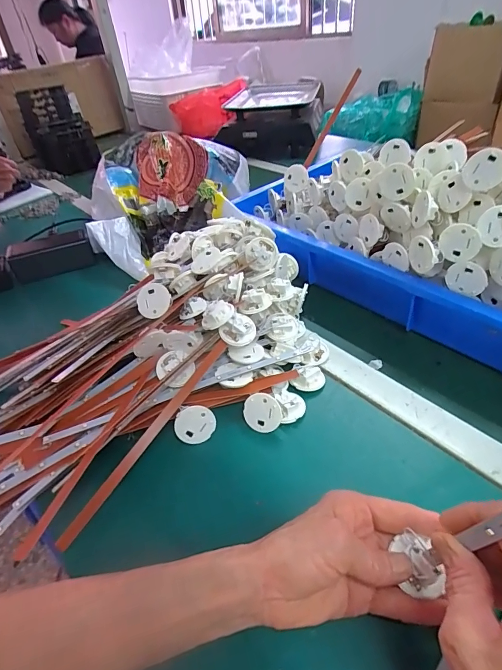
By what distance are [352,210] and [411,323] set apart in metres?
0.17

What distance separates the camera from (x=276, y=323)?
435 millimetres

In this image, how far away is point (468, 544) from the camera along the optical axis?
20.5 centimetres

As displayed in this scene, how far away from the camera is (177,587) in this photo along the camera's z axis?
0.24 m

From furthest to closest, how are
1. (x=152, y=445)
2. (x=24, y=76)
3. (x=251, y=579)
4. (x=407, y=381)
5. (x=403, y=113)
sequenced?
(x=403, y=113)
(x=24, y=76)
(x=407, y=381)
(x=152, y=445)
(x=251, y=579)

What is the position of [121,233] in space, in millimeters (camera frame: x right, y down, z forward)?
(-218, -172, 652)

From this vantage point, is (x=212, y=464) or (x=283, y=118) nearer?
(x=212, y=464)

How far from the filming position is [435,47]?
1.86 meters

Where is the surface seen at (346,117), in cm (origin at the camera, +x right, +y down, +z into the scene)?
(56.0, -126.9, 225.5)

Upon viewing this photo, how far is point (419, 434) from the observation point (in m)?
0.36

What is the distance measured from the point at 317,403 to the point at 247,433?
0.08 m

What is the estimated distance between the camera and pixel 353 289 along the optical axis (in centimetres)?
51.3

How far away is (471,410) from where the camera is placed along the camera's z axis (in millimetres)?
382

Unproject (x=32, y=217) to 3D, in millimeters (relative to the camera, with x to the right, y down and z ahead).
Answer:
(-508, -273, 897)

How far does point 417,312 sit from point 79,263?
55.0 centimetres

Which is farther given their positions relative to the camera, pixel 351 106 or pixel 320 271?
pixel 351 106

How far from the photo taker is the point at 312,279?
0.56 m

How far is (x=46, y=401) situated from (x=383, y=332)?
39.9 centimetres

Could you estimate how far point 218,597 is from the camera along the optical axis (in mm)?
236

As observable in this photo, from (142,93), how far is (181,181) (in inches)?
39.40

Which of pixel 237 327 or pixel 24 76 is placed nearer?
pixel 237 327

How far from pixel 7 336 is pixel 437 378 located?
64.2 cm

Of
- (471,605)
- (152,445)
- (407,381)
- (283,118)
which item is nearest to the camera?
(471,605)
